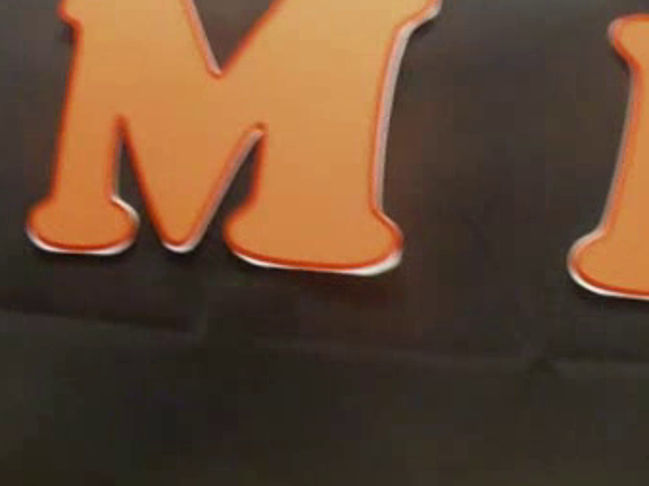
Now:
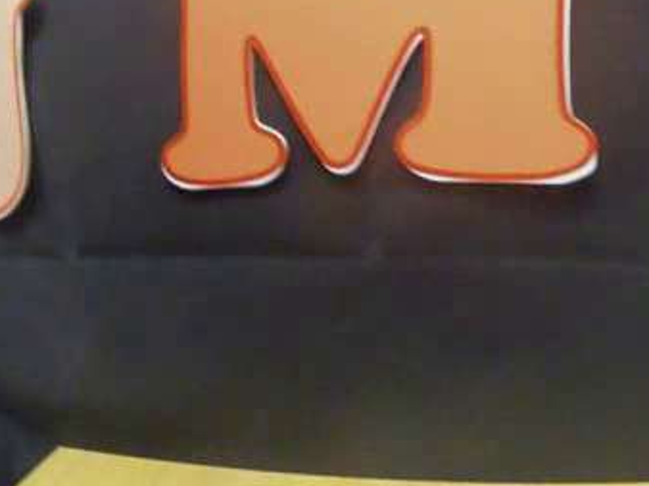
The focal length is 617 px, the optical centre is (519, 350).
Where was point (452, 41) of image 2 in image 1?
[284, 138]
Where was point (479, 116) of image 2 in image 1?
[299, 208]
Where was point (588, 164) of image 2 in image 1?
[391, 258]
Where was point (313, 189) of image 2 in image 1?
[155, 262]
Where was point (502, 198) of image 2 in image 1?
[317, 284]
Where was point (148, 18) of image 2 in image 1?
[42, 85]
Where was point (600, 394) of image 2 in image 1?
[402, 475]
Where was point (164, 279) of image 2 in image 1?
[18, 333]
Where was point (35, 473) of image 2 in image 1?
out of view
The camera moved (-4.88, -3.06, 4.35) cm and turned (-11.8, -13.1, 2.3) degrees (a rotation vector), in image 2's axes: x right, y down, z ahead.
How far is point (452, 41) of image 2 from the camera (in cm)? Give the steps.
In image 1: (284, 138)
Lens distortion: too large to triangulate
Depth ~ 37.7 cm
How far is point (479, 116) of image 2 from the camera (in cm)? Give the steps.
In image 1: (299, 208)
Lens distortion: too large to triangulate
Depth ~ 41.2 cm
